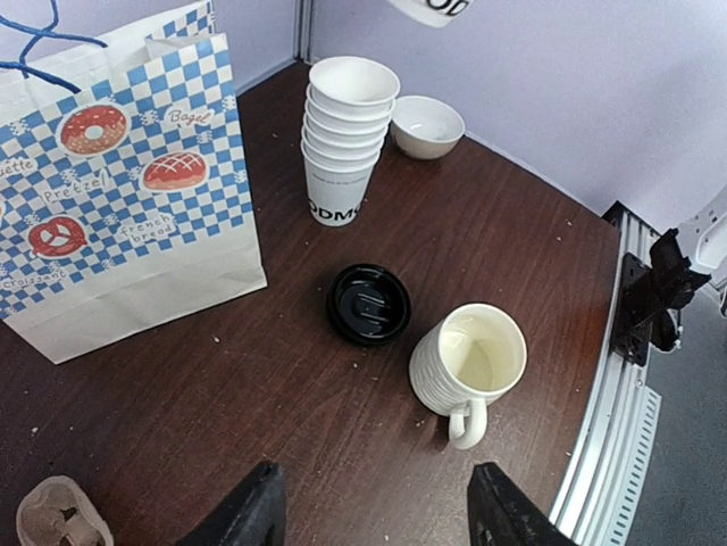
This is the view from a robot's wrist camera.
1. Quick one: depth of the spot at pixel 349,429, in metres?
It's roughly 0.362 metres from the lens.
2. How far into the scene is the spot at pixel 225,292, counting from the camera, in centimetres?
It's roughly 39.4 centimetres from the lens.
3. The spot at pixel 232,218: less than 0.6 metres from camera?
Yes.
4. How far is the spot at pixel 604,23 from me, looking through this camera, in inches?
About 16.1 inches from the camera.
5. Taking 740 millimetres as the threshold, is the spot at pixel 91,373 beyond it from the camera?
No.
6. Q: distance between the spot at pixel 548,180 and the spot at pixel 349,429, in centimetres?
Close to 59.2 centimetres.
